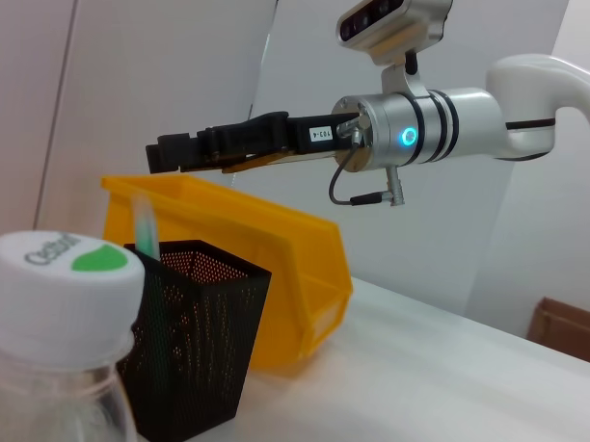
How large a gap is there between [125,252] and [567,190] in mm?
2689

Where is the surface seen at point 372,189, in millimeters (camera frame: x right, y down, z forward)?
(119, -49, 905)

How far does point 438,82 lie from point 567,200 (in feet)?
6.361

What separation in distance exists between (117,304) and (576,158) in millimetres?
2695

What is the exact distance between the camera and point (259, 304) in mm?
393

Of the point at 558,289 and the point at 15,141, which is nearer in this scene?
the point at 15,141

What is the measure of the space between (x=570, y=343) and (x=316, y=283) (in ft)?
7.335

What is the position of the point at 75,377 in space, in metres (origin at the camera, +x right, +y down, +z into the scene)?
(-0.044, 0.032, 0.119)

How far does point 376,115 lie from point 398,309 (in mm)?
445

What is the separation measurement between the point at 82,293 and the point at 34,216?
49.7cm

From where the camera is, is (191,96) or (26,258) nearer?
(26,258)

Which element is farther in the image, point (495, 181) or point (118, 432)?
point (495, 181)

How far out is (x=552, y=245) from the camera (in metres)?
2.588

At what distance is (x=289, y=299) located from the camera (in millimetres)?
466

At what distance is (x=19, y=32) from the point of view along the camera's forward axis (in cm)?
48.3

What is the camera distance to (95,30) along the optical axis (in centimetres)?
56.5

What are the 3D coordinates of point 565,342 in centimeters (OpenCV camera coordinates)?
(112.7, 50.8, 247.8)

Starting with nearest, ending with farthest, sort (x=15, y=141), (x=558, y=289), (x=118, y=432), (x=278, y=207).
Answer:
(x=118, y=432) < (x=15, y=141) < (x=278, y=207) < (x=558, y=289)

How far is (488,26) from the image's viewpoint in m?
0.832

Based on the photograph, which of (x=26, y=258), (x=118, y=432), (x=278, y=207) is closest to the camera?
(x=26, y=258)

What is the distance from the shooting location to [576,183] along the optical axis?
252.3 centimetres

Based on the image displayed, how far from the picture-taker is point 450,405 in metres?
0.532

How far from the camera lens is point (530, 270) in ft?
8.611
